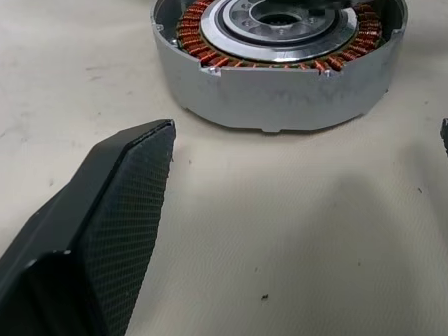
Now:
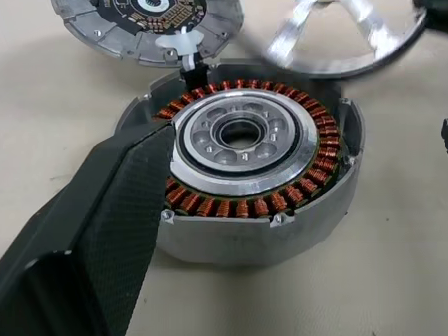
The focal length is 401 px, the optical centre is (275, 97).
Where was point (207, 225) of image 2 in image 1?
[254, 76]
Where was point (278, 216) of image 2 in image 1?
[326, 71]
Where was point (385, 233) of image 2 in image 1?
[426, 110]
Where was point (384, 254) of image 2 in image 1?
[426, 126]
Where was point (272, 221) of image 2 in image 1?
[320, 74]
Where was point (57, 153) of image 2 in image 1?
[91, 49]
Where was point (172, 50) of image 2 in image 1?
out of view
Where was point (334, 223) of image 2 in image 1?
[376, 95]
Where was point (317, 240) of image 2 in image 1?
[359, 111]
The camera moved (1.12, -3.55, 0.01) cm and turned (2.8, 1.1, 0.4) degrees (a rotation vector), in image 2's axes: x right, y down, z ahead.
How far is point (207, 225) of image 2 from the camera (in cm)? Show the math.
In image 1: (254, 76)
Lens distortion: small
Without the rotation = (254, 76) rotated by (-2.8, -1.1, -0.4) degrees = (246, 96)
Disparity in y = 96 - 225 = -129 px
Pixels from centre = 96 - 97 = -1 px
Depth = (focal length * move down - pixels from centre * move ahead) / disparity = (401 * (-3.55) - (-1) * 0.01) / (-129) = (-1423.55 - (-0.01)) / (-129) = -1423.54 / (-129) = 11.0 cm
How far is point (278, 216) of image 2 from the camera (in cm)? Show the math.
In image 1: (326, 71)
Lens distortion: small
Without the rotation = (326, 71) rotated by (-2.8, -1.1, -0.4) degrees = (318, 90)
Disparity in y = 90 - 216 = -126 px
Pixels from centre = 90 - 97 = -7 px
Depth = (focal length * move down - pixels from centre * move ahead) / disparity = (401 * (-3.55) - (-7) * 0.01) / (-126) = (-1423.55 - (-0.07)) / (-126) = -1423.48 / (-126) = 11.3 cm
